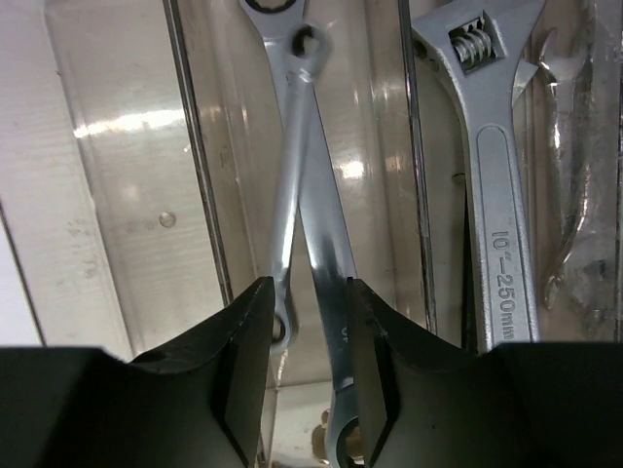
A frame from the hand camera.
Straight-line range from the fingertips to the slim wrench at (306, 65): 0.092 m.
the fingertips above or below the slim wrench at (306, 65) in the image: Below.
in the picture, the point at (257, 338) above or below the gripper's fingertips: Below.
